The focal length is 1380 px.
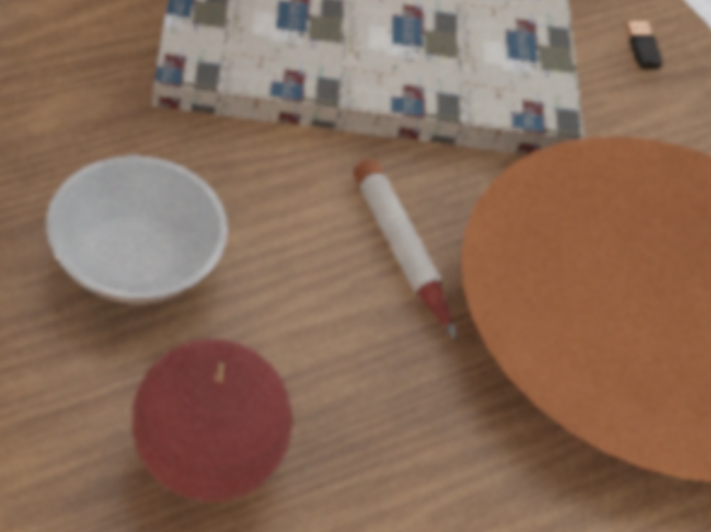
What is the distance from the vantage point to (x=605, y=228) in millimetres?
736

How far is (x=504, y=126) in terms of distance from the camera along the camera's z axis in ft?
2.46

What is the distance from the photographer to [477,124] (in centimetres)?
74.8

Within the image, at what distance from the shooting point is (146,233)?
682mm

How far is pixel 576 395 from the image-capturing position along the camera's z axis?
661 millimetres

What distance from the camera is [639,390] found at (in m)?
0.68

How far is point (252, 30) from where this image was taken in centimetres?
76.2
